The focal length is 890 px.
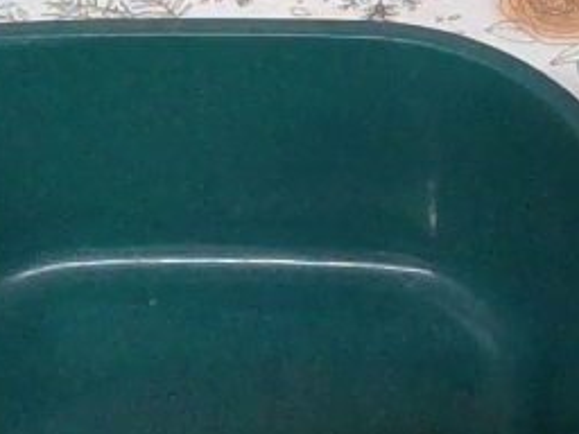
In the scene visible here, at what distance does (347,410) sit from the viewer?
18.9 centimetres

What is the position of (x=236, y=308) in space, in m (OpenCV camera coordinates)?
(-0.012, 0.021, 0.209)

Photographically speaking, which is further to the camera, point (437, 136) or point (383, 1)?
point (383, 1)

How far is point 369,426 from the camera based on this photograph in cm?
18.5

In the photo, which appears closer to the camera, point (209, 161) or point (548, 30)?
point (209, 161)

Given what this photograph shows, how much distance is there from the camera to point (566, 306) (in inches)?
6.18

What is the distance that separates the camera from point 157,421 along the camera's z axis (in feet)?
0.64

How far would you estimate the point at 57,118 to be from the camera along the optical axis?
7.89 inches

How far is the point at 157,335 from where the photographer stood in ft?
0.68

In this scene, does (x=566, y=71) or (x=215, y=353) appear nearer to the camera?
(x=215, y=353)

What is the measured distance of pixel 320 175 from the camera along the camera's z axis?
0.643 feet

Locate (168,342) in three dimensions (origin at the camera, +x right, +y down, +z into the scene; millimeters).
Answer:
(-27, 28, 206)

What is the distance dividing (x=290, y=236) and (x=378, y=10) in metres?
0.11

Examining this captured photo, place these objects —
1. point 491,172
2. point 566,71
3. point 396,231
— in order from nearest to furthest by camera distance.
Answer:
point 491,172
point 396,231
point 566,71

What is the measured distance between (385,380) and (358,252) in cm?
3.2

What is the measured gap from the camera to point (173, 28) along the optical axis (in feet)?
0.60

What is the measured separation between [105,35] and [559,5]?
0.513 feet

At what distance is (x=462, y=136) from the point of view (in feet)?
0.57

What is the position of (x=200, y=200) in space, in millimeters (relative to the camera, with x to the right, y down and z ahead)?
(-20, -4, 208)

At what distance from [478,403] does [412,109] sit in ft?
0.21

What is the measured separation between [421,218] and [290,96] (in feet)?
0.13

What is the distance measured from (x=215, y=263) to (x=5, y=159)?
0.172 feet

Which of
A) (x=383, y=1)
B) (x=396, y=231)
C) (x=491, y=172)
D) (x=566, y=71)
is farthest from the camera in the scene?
(x=383, y=1)
